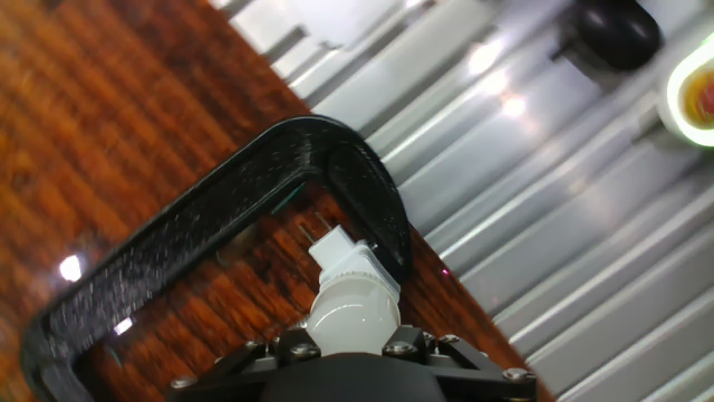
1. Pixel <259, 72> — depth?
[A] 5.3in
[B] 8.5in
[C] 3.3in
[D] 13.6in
[D] 13.6in
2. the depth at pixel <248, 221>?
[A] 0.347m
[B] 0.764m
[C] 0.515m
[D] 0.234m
[A] 0.347m
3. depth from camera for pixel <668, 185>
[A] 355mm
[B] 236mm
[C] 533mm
[A] 355mm
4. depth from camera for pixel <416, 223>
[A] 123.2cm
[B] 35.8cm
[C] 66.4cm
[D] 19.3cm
[B] 35.8cm
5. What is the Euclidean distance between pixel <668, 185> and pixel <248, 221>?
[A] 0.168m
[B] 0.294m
[B] 0.294m
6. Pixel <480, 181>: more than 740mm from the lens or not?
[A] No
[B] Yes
[A] No
